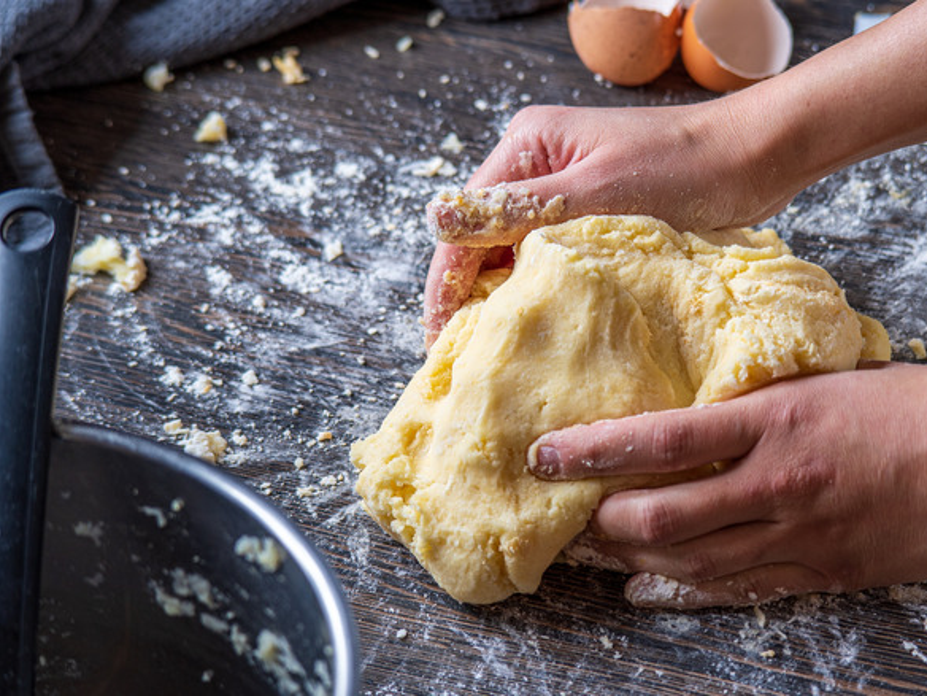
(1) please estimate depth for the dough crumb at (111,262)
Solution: Close to 63.6 centimetres.
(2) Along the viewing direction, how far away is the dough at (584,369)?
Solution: Depth: 50.7 centimetres.
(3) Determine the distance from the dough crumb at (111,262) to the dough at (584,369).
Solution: Roughly 24.4 centimetres in a straight line.
